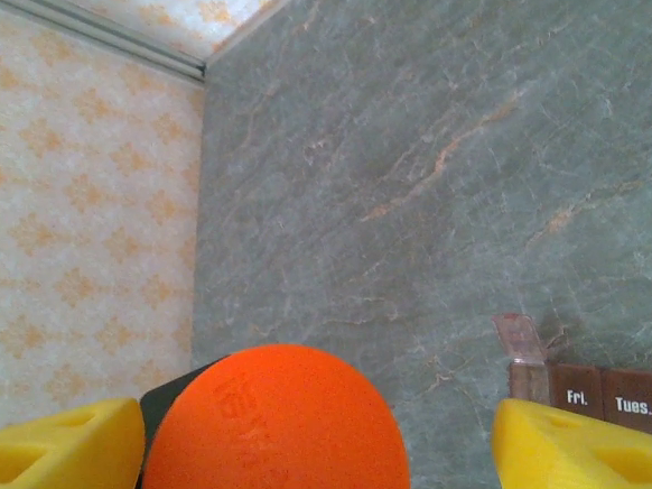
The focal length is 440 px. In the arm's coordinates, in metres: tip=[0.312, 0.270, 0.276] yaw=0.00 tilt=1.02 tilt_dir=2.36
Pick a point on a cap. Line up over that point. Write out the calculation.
Cap: at (272, 439)
Where the gripper would land: (318, 420)
Gap right in the image ≈ 0.001 m
Gap up in the image ≈ -0.002 m
Image right, in the arm's axes = (cos(yaw), sin(yaw)) = (cos(0.00), sin(0.00)) = (1.000, 0.000)
Image up, in the arm's axes = (-sin(yaw), cos(yaw)) = (0.000, 1.000)
Move = gap right · image right + gap up · image up = 0.001 · (1.000, 0.000) + (-0.002) · (0.000, 1.000) = (0.001, -0.002) m
Goal = tip + move = (0.312, 0.270) + (0.001, -0.002) = (0.313, 0.268) m
Distance to move = √(0.001² + (-0.002)²) = 0.002 m
Already lined up (within 0.02 m)? 0.002 < 0.02, so yes
